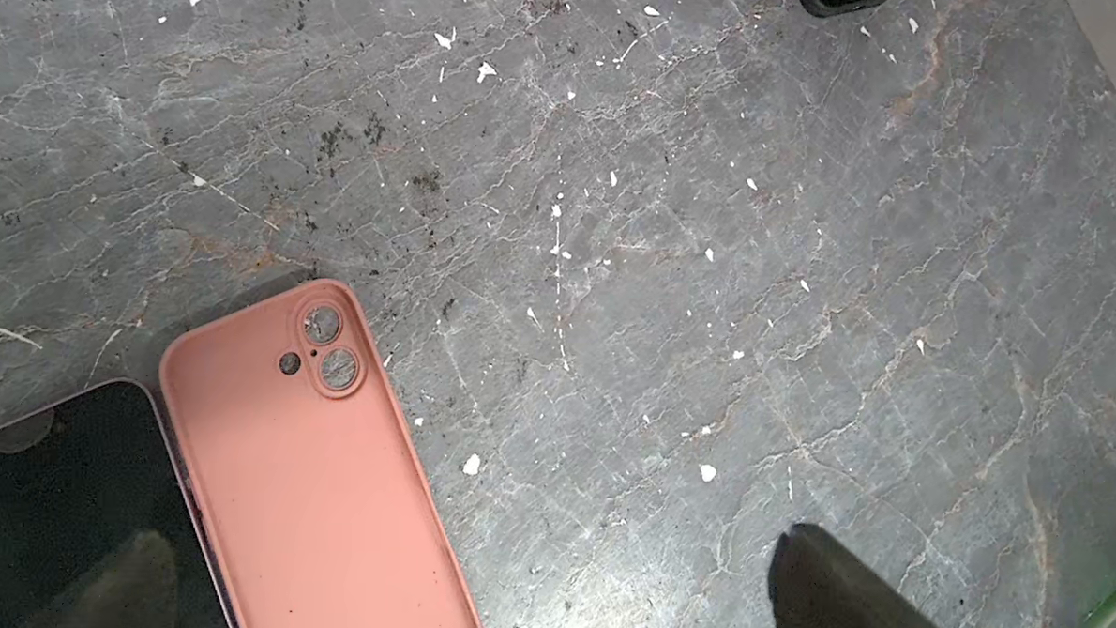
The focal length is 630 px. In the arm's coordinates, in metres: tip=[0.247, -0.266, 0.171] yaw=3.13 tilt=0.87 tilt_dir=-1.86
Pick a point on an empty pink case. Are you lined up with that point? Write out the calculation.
Empty pink case: at (329, 540)
Where the gripper would land if lowered vertically: (348, 515)
Gap right in the image ≈ -0.007 m
Gap up in the image ≈ -0.007 m
Image right, in the arm's axes = (cos(yaw), sin(yaw)) = (cos(3.13), sin(3.13)) = (-1.000, 0.012)
Image up, in the arm's axes = (-sin(yaw), cos(yaw)) = (-0.012, -1.000)
Move = gap right · image right + gap up · image up = -0.007 · (-1.000, 0.012) + (-0.007) · (-0.012, -1.000) = (0.007, 0.007) m
New position = tip + move = (0.247, -0.266) + (0.007, 0.007) = (0.254, -0.259) m
Distance to move = √(0.007² + 0.007²) = 0.010 m
Lined up (within 0.02 m)? 0.010 < 0.02, so yes
